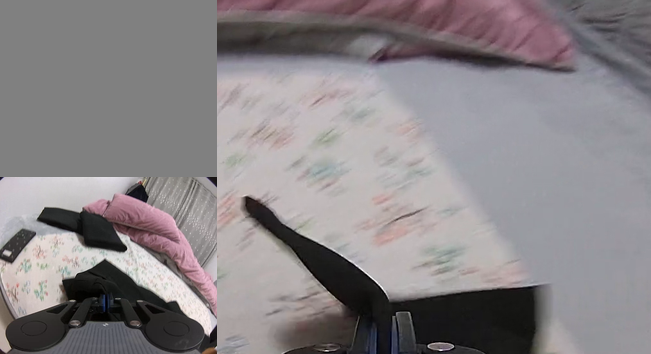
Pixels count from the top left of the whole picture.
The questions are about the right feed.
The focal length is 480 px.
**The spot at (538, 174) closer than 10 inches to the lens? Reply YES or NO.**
NO

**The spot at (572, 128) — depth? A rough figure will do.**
23 inches

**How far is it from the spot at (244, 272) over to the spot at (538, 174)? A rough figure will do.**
12 inches

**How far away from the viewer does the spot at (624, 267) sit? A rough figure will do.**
15 inches

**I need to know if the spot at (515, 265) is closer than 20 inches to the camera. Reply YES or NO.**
YES

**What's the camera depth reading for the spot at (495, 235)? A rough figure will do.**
14 inches

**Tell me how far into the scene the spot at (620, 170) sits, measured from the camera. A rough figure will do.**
21 inches

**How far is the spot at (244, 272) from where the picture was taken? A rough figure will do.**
10 inches

